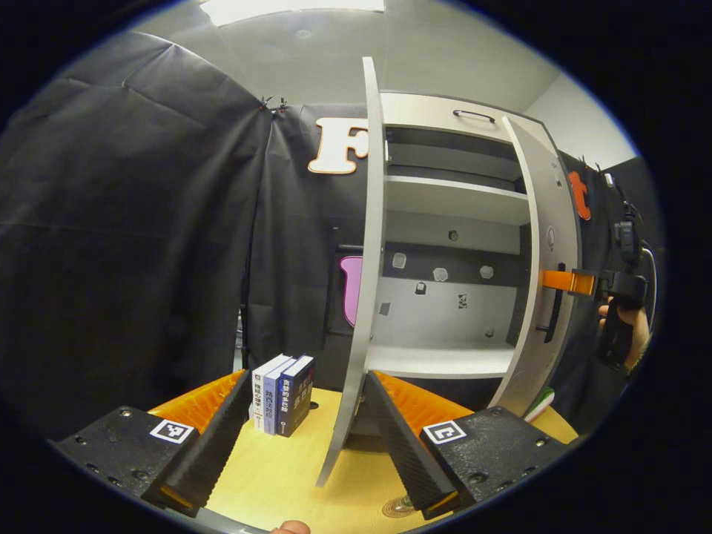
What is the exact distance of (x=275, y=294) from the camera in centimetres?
77.6

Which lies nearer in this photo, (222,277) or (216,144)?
(216,144)

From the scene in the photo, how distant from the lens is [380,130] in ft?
0.667

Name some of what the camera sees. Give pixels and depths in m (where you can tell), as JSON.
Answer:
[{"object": "coaster", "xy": [394, 509]}, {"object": "cabinet", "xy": [452, 245], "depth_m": 0.698}, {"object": "dark handle", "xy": [556, 303]}, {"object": "wooden table", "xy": [274, 475]}]

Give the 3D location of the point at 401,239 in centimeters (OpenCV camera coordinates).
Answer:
(14.3, -9.6, 72.2)

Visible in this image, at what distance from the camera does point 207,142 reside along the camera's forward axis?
0.461 meters

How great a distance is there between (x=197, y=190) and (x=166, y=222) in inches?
5.31

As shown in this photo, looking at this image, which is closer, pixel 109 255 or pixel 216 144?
pixel 109 255

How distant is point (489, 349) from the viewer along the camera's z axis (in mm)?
576

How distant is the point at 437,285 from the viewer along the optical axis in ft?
2.300

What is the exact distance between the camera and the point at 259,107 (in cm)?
67.7

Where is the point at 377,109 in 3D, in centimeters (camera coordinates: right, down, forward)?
(3.4, -19.4, 20.6)

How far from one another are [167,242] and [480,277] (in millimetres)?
870

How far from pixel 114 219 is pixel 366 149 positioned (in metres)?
0.775

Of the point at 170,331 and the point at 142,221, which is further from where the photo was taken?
the point at 170,331

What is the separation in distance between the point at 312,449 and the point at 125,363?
1.947 feet

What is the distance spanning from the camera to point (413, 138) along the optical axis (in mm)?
504

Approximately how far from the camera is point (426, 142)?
0.518 metres
